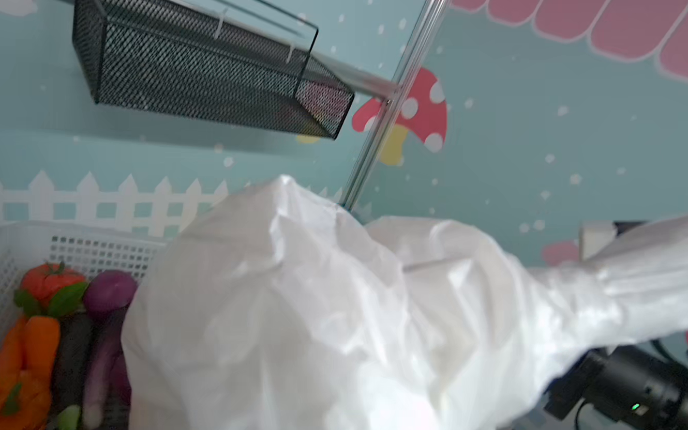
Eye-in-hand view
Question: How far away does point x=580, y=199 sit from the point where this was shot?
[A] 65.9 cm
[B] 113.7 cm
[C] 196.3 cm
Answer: [A] 65.9 cm

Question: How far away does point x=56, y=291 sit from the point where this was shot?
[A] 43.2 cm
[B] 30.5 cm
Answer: [A] 43.2 cm

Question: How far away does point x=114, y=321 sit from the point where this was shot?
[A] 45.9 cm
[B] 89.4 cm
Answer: [A] 45.9 cm

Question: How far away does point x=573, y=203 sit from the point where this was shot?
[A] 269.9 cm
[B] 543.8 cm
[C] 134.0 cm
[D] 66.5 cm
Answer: [D] 66.5 cm

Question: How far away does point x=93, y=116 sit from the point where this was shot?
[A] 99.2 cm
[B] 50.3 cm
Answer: [B] 50.3 cm

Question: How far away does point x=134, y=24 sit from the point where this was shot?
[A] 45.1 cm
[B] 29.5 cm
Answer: [A] 45.1 cm

